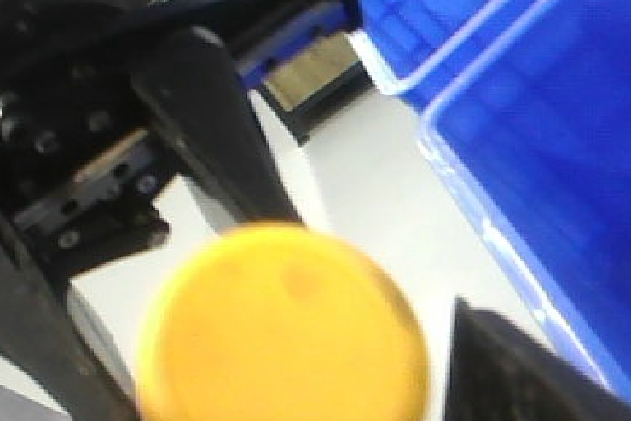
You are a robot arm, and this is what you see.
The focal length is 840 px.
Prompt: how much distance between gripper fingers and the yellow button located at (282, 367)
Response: 0.6 in

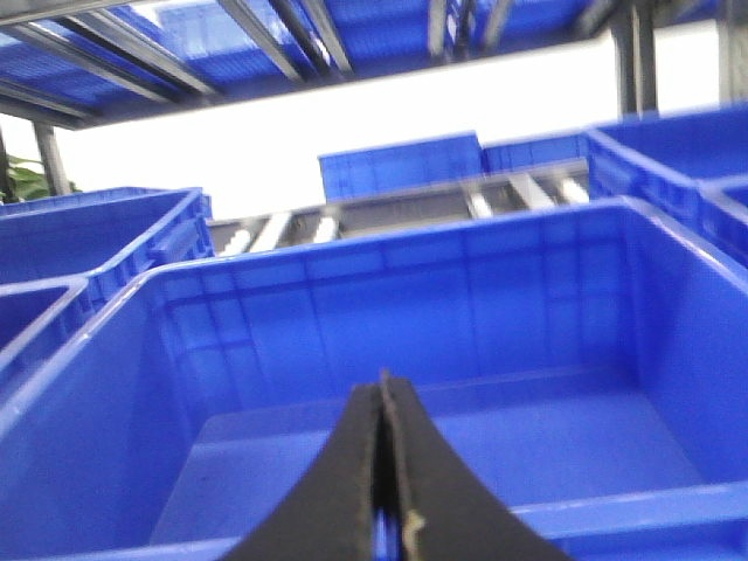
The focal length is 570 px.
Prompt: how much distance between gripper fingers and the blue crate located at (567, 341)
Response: 17.5 in

